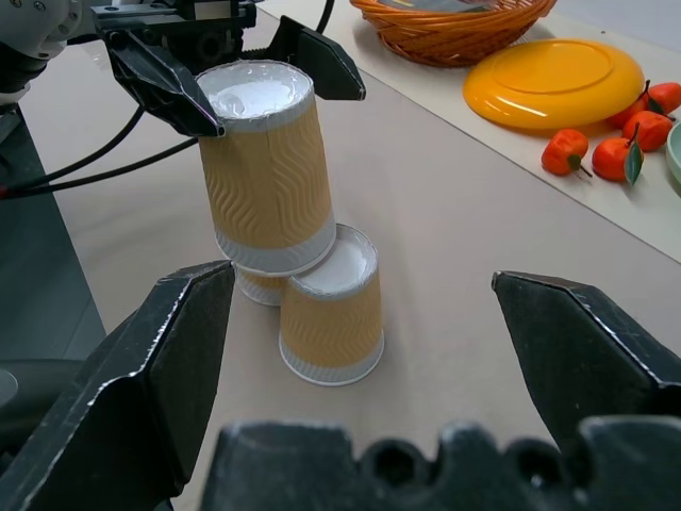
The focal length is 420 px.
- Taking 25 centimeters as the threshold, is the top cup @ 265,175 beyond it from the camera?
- no
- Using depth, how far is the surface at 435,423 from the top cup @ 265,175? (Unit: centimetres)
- 17.6 centimeters
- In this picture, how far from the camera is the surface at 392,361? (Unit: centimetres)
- 27.9 centimeters
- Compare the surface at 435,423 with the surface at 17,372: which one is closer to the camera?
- the surface at 435,423
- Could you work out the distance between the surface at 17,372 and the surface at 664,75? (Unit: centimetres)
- 84.7 centimeters
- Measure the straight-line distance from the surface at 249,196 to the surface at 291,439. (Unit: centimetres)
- 15.6 centimeters
